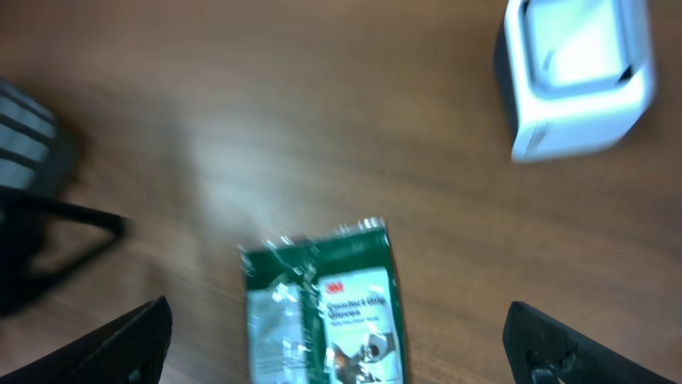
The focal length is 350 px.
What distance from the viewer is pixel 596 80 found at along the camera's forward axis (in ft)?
0.831

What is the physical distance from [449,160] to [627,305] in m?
0.177

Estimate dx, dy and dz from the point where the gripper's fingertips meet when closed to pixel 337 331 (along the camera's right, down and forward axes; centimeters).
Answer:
(0.0, 8.2, 19.2)

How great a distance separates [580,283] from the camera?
273 mm

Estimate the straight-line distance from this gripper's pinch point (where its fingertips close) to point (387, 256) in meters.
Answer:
0.216

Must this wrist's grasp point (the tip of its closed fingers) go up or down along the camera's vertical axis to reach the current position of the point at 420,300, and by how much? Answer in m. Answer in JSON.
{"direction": "down", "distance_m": 0.058}

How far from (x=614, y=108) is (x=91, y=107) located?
1.848 feet

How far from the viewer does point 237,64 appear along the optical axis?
0.416 meters

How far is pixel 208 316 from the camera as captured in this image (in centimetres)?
33.0

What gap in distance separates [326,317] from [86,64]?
477 mm

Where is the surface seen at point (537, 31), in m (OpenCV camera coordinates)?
(0.151, -0.121, 0.259)

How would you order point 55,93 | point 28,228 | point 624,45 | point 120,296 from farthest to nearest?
1. point 55,93
2. point 120,296
3. point 624,45
4. point 28,228

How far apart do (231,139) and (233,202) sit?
0.074 m

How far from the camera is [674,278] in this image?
26.2cm

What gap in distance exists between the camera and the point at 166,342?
0.094 m

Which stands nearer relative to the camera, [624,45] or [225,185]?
[624,45]

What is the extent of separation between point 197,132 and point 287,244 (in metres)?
0.177

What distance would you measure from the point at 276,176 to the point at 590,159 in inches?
11.48

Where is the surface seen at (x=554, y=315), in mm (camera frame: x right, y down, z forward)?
(172, 98, 271)

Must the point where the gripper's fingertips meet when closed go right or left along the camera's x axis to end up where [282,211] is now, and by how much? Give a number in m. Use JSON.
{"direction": "left", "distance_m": 0.055}

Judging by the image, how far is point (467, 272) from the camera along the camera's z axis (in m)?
0.294

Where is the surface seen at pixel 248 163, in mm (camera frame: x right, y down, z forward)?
(-95, -29, 371)

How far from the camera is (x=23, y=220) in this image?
0.596 feet

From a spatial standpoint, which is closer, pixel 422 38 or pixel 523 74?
pixel 523 74

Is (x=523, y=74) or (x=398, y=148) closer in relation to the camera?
(x=523, y=74)

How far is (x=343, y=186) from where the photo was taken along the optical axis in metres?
0.341

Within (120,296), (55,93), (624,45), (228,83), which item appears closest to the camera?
(624,45)
